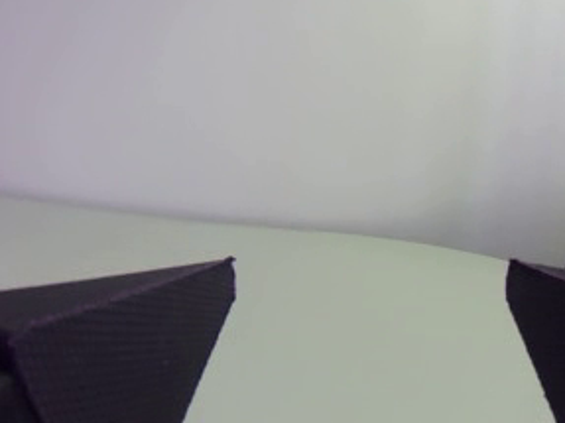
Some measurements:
**Along the viewing direction, how far away is the spot at pixel (32, 115)?**
75.2 centimetres

**How far does the spot at pixel (14, 166) sit from the spot at pixel (341, 14)?**
69.3 centimetres

**Measure the spot at pixel (392, 241) to the spot at pixel (337, 351), straight line.**
38.8 centimetres

